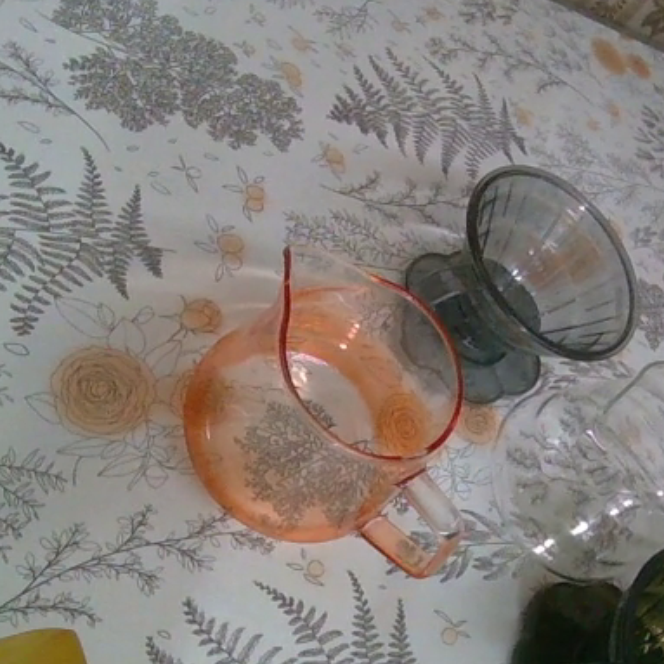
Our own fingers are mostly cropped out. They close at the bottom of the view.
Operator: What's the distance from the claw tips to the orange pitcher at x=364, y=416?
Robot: 24.3 cm
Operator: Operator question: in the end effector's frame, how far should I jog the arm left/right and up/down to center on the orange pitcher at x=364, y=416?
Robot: left 2.4 cm, down 7.8 cm
